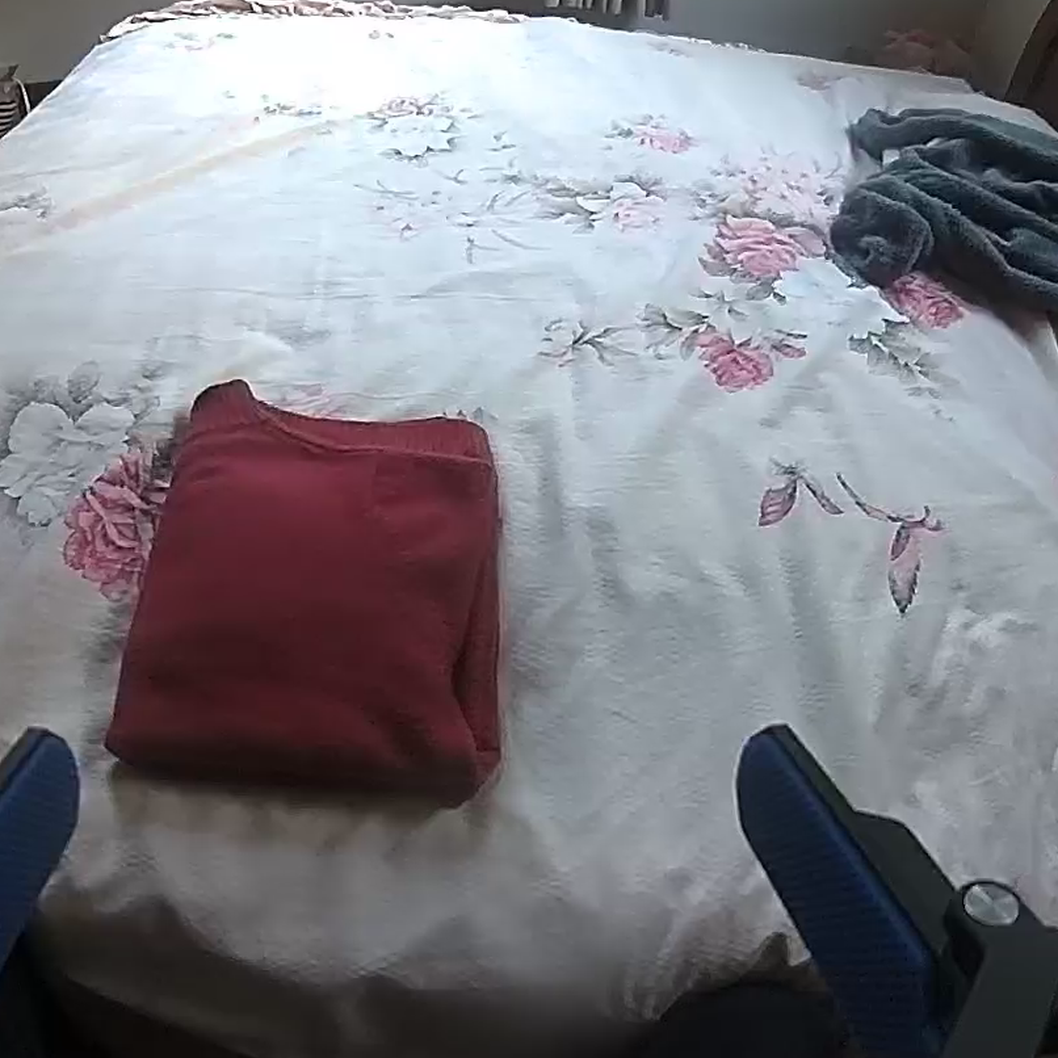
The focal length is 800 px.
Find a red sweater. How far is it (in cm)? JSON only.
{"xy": [313, 601], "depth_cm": 49.3}
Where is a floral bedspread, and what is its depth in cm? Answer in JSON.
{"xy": [668, 705], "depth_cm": 49.1}
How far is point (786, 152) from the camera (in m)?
1.034
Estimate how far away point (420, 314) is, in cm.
77.8
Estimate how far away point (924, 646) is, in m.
0.511
